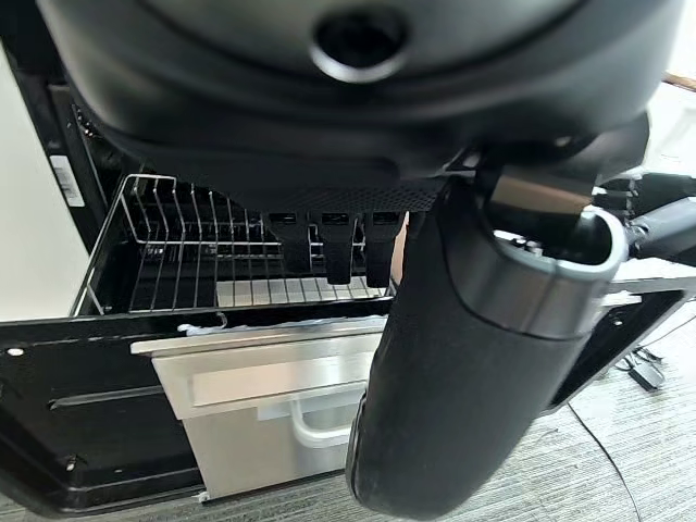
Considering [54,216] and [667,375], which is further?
[667,375]

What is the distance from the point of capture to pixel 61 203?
379mm

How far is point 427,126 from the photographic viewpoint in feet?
0.168

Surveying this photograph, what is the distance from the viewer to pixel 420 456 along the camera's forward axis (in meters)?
0.080

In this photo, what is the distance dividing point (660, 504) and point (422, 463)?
1098mm

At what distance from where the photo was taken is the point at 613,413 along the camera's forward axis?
3.032 feet

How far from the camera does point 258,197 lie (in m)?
0.082

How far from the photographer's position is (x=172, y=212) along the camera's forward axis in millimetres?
442

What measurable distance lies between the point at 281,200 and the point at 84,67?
4.5 centimetres

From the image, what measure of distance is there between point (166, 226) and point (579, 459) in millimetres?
1018

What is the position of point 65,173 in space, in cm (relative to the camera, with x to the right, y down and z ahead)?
(-32.8, -10.9, 36.2)

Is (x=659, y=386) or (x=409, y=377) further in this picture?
(x=659, y=386)

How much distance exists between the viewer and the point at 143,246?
1.451 ft

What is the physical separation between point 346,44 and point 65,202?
483mm

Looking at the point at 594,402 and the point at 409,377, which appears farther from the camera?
the point at 594,402

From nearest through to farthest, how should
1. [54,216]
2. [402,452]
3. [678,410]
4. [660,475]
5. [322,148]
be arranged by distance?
[322,148]
[402,452]
[54,216]
[660,475]
[678,410]

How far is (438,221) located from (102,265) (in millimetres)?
403

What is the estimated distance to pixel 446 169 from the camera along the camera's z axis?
0.062 metres

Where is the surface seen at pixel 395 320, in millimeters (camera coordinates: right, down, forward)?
(7, 11, 77)

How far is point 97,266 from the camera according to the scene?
336 mm

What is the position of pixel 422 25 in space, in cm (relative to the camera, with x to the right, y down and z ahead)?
(0.7, -3.0, 4.0)

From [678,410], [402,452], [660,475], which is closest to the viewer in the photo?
[402,452]
